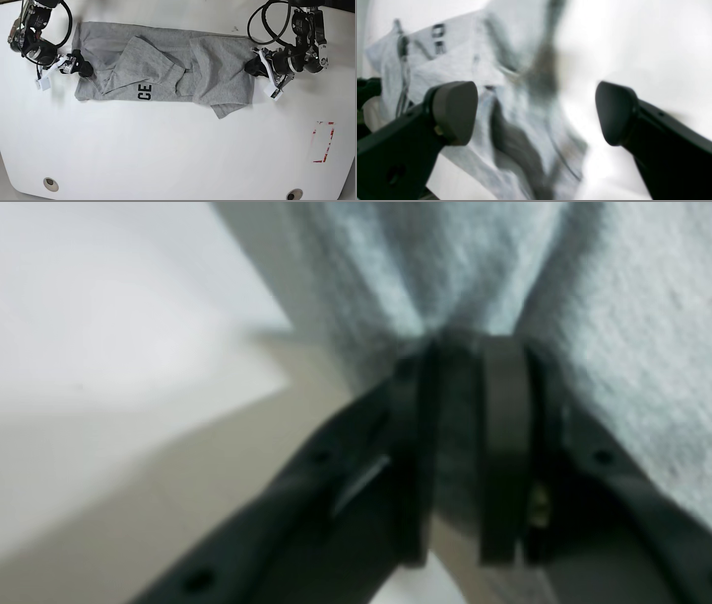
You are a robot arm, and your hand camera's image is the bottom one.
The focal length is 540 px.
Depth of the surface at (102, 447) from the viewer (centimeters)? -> The surface at (102, 447) sits about 11.4 centimeters away.
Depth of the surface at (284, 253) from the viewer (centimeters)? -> The surface at (284, 253) sits about 11.1 centimeters away.
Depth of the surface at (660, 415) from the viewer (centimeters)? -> The surface at (660, 415) sits about 12.4 centimeters away.
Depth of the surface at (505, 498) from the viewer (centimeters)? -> The surface at (505, 498) sits about 8.8 centimeters away.
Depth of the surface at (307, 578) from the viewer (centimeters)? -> The surface at (307, 578) sits about 7.7 centimeters away.
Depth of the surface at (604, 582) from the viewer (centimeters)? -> The surface at (604, 582) sits about 7.3 centimeters away.
